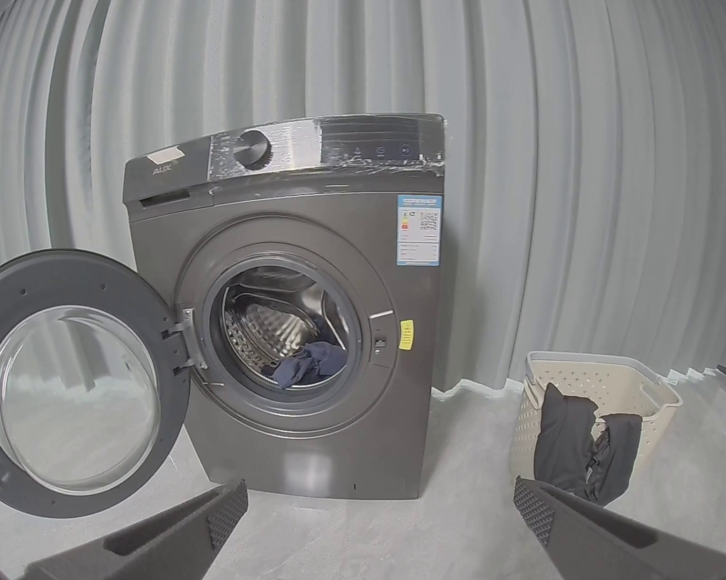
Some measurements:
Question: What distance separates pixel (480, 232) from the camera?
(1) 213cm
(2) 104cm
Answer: 2

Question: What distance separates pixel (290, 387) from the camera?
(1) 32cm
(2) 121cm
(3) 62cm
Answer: 3

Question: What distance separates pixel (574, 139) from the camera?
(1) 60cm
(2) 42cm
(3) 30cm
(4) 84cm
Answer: 4

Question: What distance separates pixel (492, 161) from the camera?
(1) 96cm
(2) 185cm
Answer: 1

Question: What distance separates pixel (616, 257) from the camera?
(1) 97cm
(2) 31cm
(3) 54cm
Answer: 1

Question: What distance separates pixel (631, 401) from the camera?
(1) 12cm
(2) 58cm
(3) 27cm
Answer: 2

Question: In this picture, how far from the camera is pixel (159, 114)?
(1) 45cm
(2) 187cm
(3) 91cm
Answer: 3

